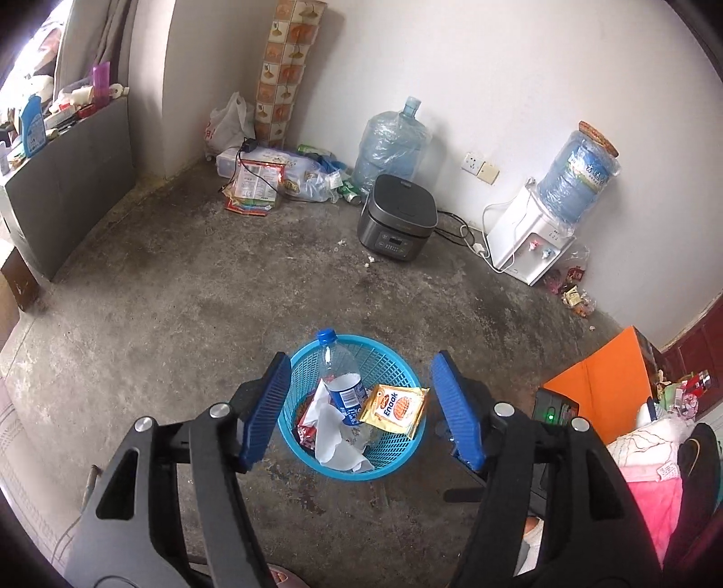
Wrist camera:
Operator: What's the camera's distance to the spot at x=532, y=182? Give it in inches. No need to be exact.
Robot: 42in.
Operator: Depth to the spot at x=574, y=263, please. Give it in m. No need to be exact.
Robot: 1.23m.
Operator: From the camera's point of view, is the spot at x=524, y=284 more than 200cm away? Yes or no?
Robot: No.
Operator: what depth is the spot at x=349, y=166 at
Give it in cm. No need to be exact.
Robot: 129cm.
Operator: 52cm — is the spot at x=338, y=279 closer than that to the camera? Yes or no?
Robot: No.
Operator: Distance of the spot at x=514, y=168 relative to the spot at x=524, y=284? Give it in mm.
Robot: 572mm.
